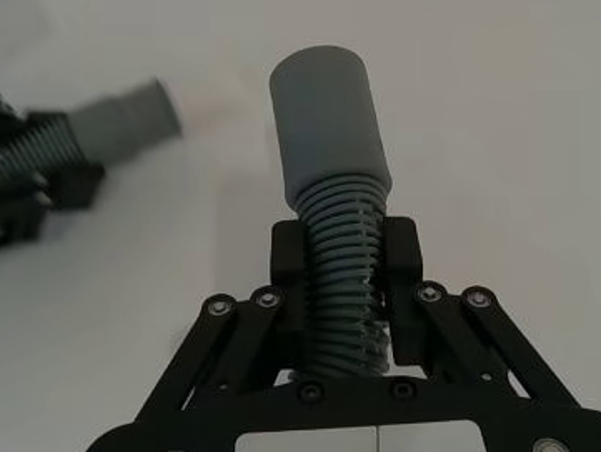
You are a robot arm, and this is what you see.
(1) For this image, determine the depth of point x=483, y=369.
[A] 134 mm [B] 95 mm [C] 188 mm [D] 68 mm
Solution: [A]
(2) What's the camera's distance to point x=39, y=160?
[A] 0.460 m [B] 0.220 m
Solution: [B]
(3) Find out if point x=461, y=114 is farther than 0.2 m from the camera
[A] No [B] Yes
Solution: [B]
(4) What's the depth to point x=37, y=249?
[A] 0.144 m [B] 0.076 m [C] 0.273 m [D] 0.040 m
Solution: [C]
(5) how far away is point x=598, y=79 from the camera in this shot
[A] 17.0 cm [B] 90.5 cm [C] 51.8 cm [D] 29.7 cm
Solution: [D]
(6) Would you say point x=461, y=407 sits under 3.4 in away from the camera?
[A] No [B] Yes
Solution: [A]
